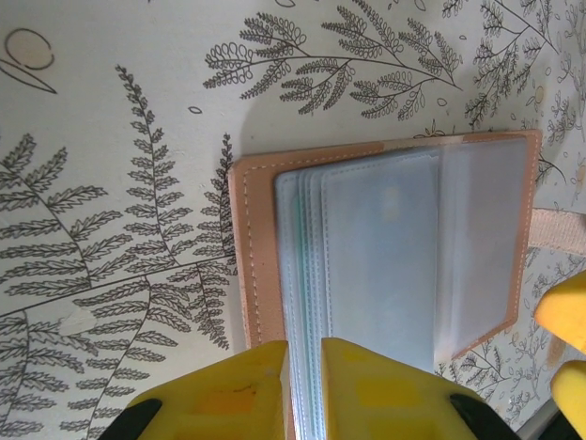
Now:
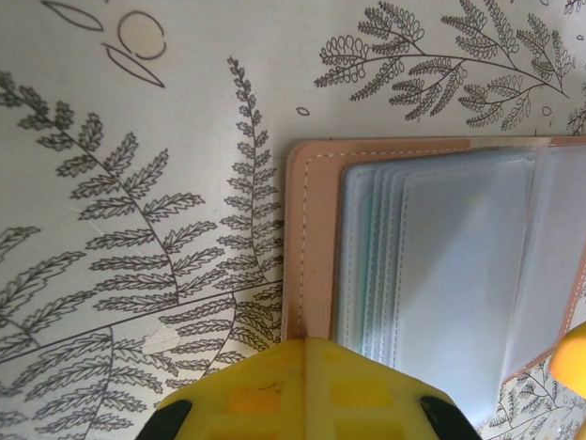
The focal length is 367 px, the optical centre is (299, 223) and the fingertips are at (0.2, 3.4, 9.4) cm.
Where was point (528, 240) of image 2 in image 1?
[443, 223]
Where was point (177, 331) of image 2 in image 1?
[92, 313]
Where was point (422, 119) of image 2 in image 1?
[315, 113]
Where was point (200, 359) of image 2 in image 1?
[119, 339]
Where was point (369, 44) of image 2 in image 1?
[253, 49]
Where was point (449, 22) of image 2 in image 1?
[329, 27]
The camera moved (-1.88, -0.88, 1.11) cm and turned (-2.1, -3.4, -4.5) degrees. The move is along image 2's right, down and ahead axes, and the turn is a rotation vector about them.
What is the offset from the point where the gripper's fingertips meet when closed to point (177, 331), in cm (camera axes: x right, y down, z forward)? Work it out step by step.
Same point in image 1: (92, 313)
Lens distortion: small
Corrected for the turn = (92, 313) rotated by (2.1, 3.4, 4.5) degrees = (116, 281)
Shift in x = 116 - 177 = -61 px
Pixels from centre = 116 - 299 = -183 px
Depth = (focal length × move right - pixels from centre × move ahead) / shift = (367 × (-1.88) - (-183) × 1.11) / (-61) = (-689.96 - (-203.13)) / (-61) = -486.83 / (-61) = 8.0 cm
Right of the camera = (x - centre x) × depth / focal length = (177 - 299) × 8.0 / 367 = -2.7 cm
Down from the camera = (y - centre y) × depth / focal length = (331 - 223) × 8.0 / 367 = 2.4 cm
From the fingertips = (right, down, depth) - fingertips = (-2.7, 2.4, 8.0) - (0.2, 3.4, 9.4) = (-2.9, -1.0, -1.4) cm
Is that point where the fingertips would close? maybe
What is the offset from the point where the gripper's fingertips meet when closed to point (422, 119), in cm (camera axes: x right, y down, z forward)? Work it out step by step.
Same point in image 1: (315, 113)
Lens distortion: small
Corrected for the turn = (315, 113) rotated by (2.1, 3.4, 4.5) degrees = (346, 100)
Shift in x = 346 - 422 = -76 px
Pixels from centre = 346 - 299 = 47 px
Depth = (focal length × move right - pixels from centre × move ahead) / shift = (367 × (-1.88) - 47 × 1.11) / (-76) = (-689.96 - 52.17) / (-76) = -742.13 / (-76) = 9.8 cm
Right of the camera = (x - centre x) × depth / focal length = (422 - 299) × 9.8 / 367 = 3.3 cm
Down from the camera = (y - centre y) × depth / focal length = (119 - 223) × 9.8 / 367 = -2.8 cm
From the fingertips = (right, down, depth) - fingertips = (3.3, -2.8, 9.8) - (0.2, 3.4, 9.4) = (3.1, -6.2, 0.4) cm
Is that point where the fingertips would close? no
